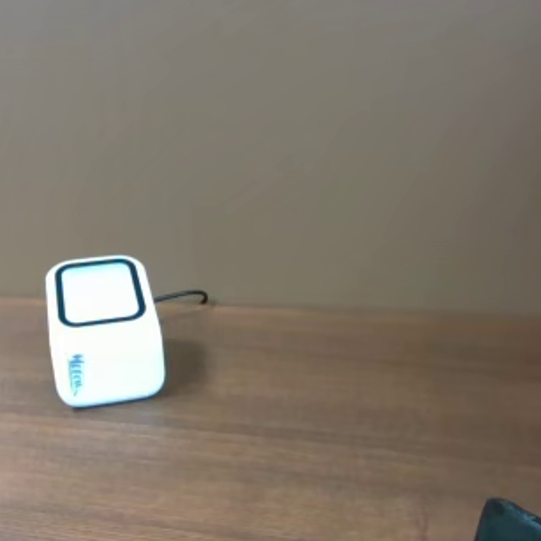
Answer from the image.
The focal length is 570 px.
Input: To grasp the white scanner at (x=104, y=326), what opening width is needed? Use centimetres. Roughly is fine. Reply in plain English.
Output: In reality, the white scanner at (x=104, y=326) is 9 centimetres wide.
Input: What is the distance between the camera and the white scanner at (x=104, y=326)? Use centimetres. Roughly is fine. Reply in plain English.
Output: The white scanner at (x=104, y=326) appears at a camera distance of 47 centimetres.
